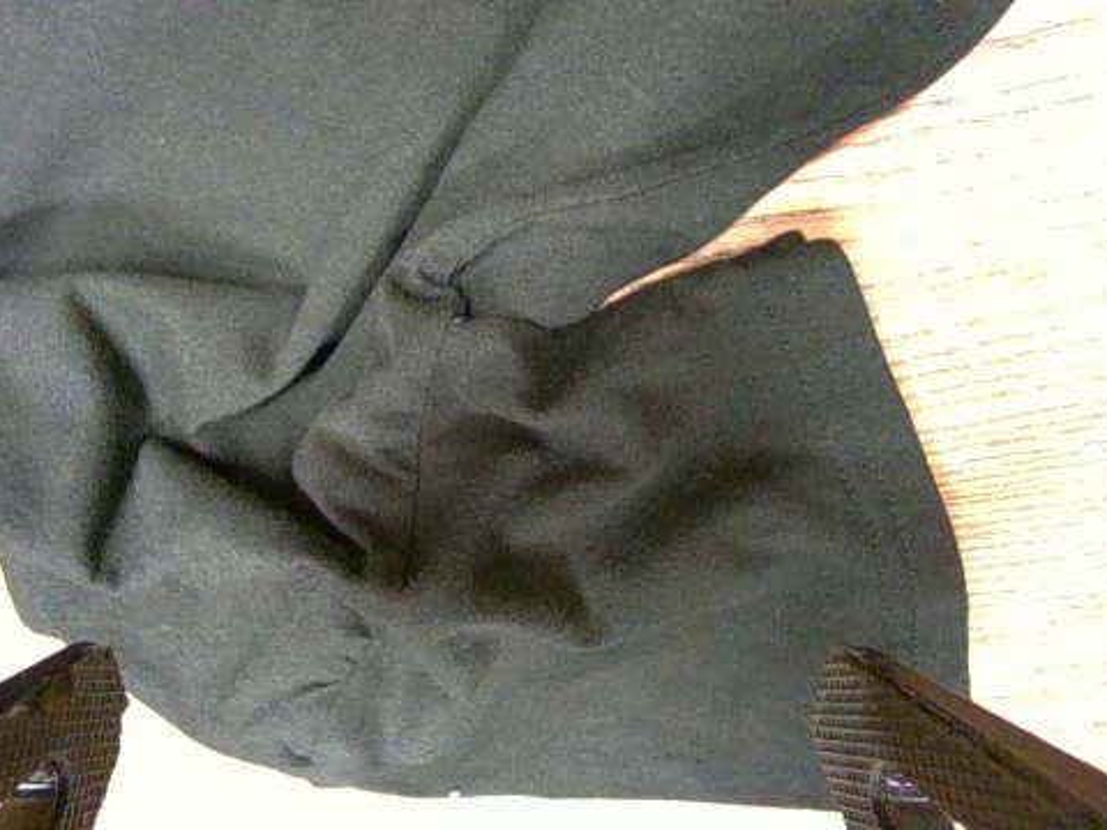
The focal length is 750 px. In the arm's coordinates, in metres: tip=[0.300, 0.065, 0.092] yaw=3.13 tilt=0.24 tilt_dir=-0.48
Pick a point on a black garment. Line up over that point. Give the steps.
Black garment: at (185, 261)
Going straight down, the gripper lands at: (555, 427)
Error right in the image ≈ -0.099 m
Error up in the image ≈ 0.038 m
Image right, in the arm's axes = (cos(yaw), sin(yaw)) = (cos(3.13), sin(3.13)) = (-1.000, 0.012)
Image up, in the arm's axes = (-sin(yaw), cos(yaw)) = (-0.012, -1.000)
Move = error right × image right + error up × image up = -0.099 × (-1.000, 0.012) + 0.038 × (-0.012, -1.000) = (0.099, -0.039) m
Target = tip + move = (0.300, 0.065) + (0.099, -0.039) = (0.399, 0.026) m
Distance to move = √(0.099² + (-0.039)²) = 0.106 m
Already lined up (within 0.02 m)? 0.106 ≥ 0.02, so no
